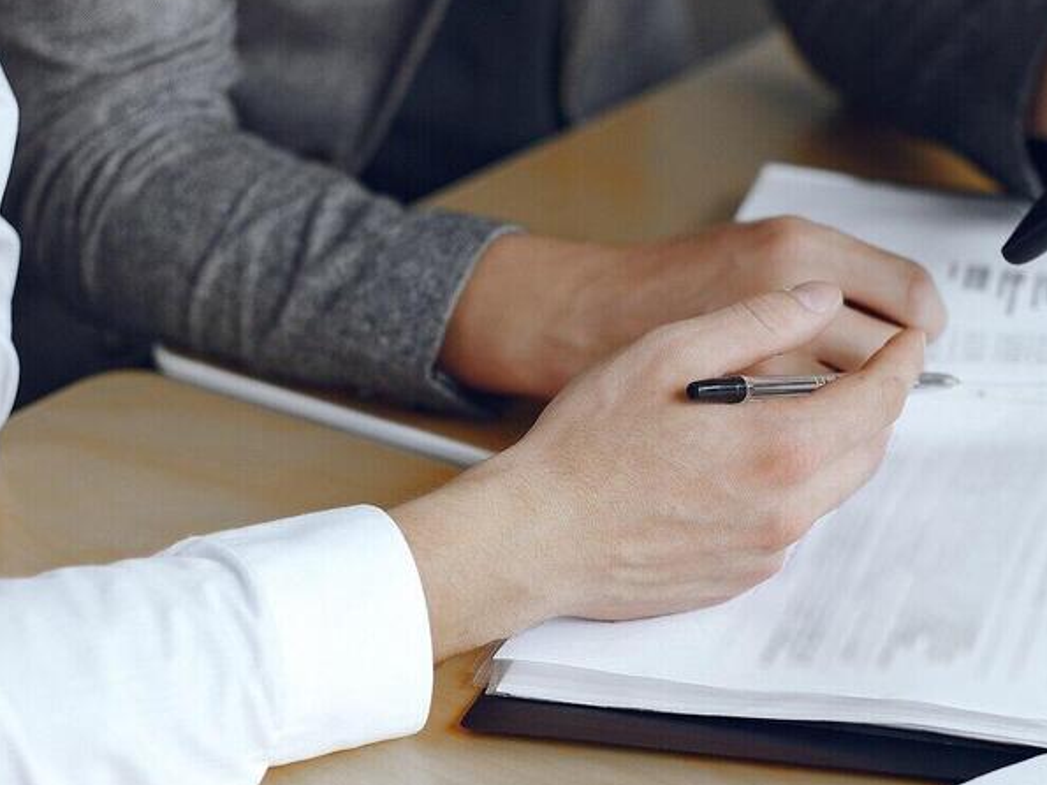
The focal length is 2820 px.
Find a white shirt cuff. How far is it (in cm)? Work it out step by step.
Location: (338, 629)
Edge pixels: (315, 514), (365, 743)
Apparent size = √((365 - 315)² + (743 - 514)²) = 234 px
Actual size ≈ 7.3 cm
Depth = focal length · actual size / apparent size = 2820 · 7.3 / 234 = 88.0 cm
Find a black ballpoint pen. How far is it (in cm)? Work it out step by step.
Location: (783, 386)
Edge pixels: (688, 391), (958, 381)
Apparent size = √((958 - 688)² + (391 - 381)²) = 270 px
Actual size ≈ 9.0 cm
Depth = focal length · actual size / apparent size = 2820 · 9.0 / 270 = 94.0 cm
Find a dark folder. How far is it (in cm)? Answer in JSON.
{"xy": [799, 736], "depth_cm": 89.0}
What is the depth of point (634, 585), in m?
0.928
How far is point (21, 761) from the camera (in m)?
0.825
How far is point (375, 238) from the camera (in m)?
1.087
